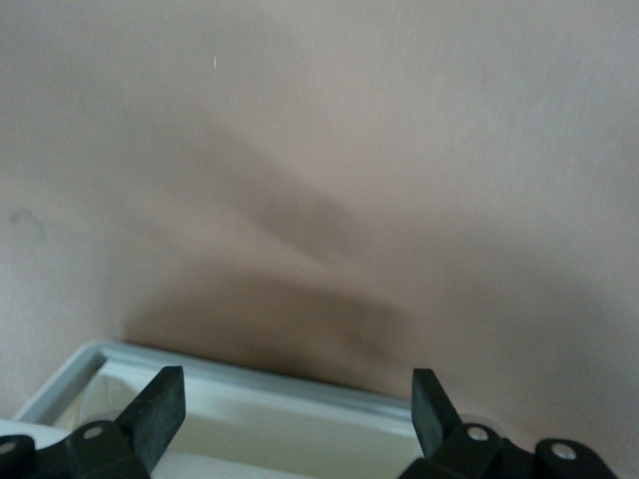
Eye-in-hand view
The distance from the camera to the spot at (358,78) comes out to 8.5 inches.
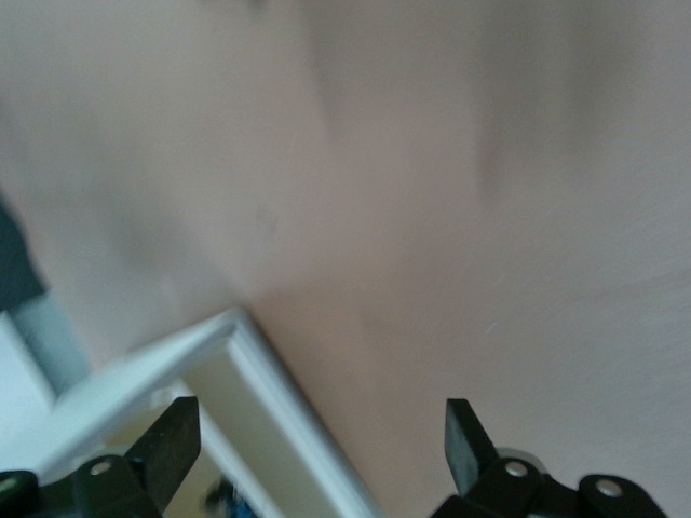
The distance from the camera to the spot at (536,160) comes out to 8.2 inches.
